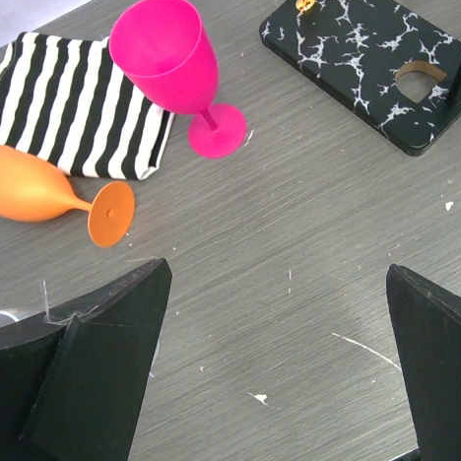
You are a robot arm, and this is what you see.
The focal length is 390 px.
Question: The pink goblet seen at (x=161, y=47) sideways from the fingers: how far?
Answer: Left by 4.6 inches.

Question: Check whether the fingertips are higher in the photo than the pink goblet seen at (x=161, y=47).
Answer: No.

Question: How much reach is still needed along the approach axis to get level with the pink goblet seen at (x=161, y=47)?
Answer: 11.3 inches.

